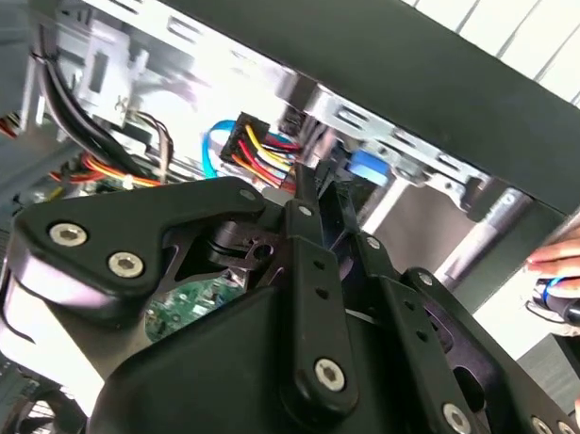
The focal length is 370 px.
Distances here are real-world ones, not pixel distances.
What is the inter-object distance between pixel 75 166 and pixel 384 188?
0.254m

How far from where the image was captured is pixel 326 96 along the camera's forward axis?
14.2cm

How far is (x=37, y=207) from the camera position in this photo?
2.76 inches

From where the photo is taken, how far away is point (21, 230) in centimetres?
6.5

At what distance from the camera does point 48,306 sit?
0.217ft

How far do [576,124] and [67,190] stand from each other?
36.0 centimetres

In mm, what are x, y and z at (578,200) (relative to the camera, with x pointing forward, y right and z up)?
(155, 120, 7)

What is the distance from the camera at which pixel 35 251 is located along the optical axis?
63 millimetres

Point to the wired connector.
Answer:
(261, 148)

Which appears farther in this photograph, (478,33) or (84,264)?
(478,33)

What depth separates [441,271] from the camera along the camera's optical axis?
7.21 inches

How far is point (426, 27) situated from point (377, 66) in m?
0.020

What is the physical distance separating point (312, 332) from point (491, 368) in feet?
0.174

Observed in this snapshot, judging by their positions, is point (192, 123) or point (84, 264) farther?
point (192, 123)

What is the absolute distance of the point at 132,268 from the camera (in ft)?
0.225

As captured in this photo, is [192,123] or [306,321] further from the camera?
[192,123]

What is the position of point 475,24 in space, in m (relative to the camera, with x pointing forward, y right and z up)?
(0.279, 0.140, 0.146)

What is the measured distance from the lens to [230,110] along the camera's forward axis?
313 millimetres
